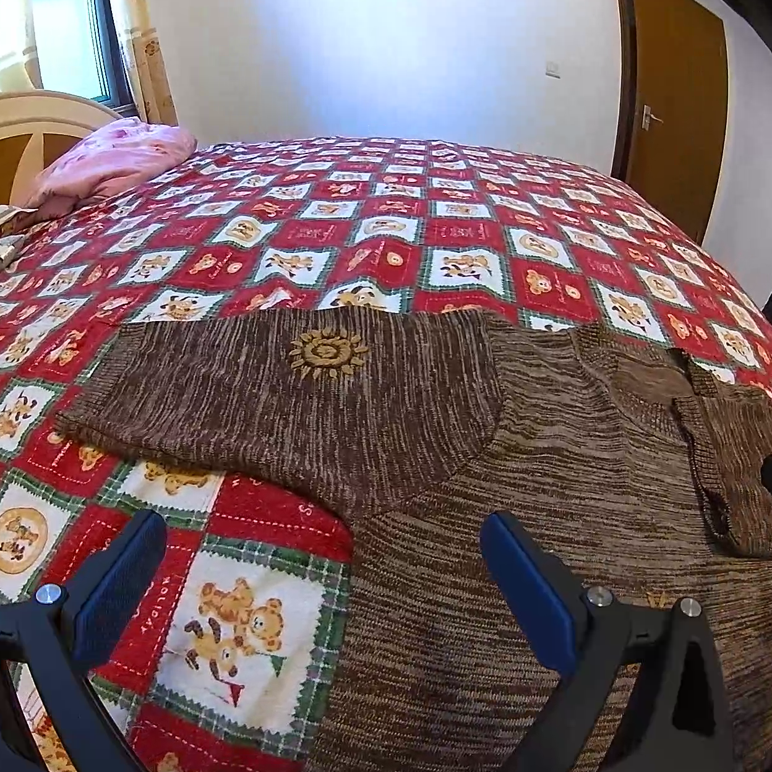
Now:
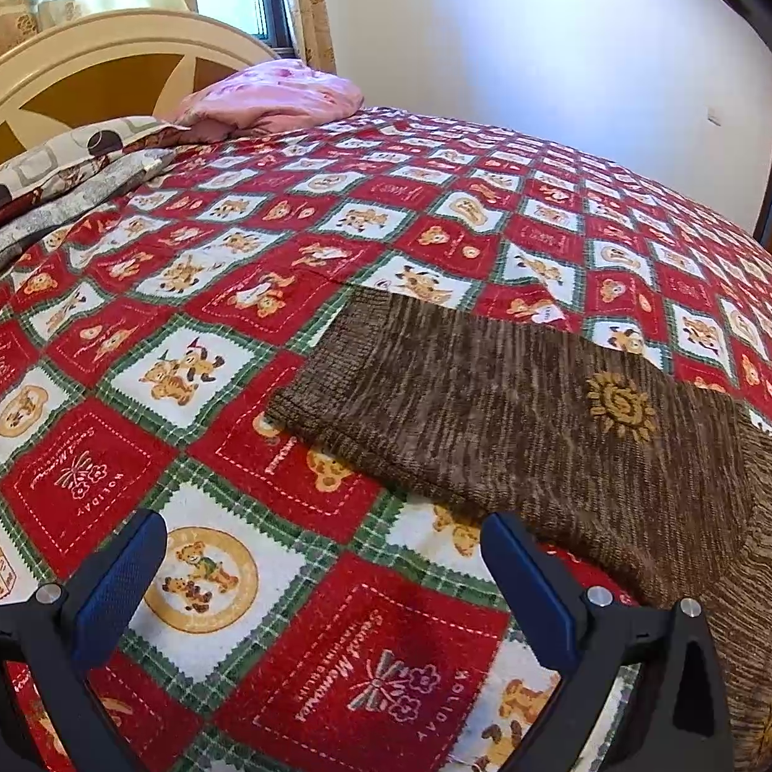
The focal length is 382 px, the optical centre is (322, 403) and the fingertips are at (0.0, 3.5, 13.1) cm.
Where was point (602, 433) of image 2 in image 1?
[299, 380]
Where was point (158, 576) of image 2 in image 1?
out of view
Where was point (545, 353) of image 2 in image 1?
[257, 332]
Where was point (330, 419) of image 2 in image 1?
[86, 422]
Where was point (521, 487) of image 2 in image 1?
[206, 436]
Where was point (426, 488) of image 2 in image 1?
[137, 451]
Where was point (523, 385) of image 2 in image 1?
[230, 362]
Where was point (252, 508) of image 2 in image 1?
[45, 489]
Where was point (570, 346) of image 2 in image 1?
[280, 319]
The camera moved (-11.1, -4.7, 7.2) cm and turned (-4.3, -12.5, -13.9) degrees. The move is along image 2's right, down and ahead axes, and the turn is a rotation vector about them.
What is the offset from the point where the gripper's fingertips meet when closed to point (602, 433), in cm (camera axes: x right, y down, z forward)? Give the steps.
In image 1: (299, 380)
Lens distortion: too large to triangulate
Depth ≈ 16.9 cm
Right of the camera ≈ 15.5 cm
Down from the camera ≈ 1.7 cm
From the fingertips = (right, down, depth) - fingertips = (15.5, 1.7, 16.9) - (0.0, 3.5, 13.1) = (15.5, -1.8, 3.8) cm
Is that point where the fingertips would close? no
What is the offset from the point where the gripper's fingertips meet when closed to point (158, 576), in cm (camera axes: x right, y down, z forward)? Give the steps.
In image 1: out of view, so can't triangulate
Depth ≈ 14.1 cm
Right of the camera ≈ -7.0 cm
Down from the camera ≈ 7.4 cm
From the fingertips = (right, down, depth) - fingertips = (-7.0, 7.4, 14.1) - (0.0, 3.5, 13.1) = (-7.0, 3.9, 1.0) cm
Is that point where the fingertips would close? no
